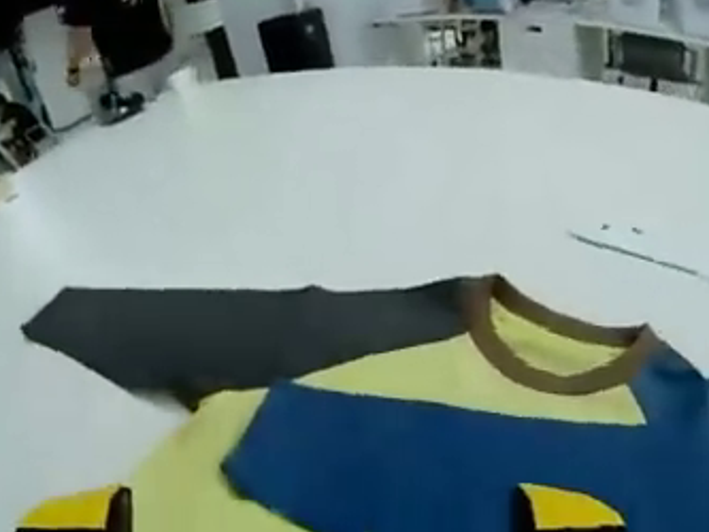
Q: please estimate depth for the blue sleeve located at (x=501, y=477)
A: 20.9 centimetres
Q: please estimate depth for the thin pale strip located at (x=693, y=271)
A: 30.9 centimetres
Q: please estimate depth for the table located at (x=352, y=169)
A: 56.6 centimetres
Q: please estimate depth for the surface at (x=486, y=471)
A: 21.4 centimetres
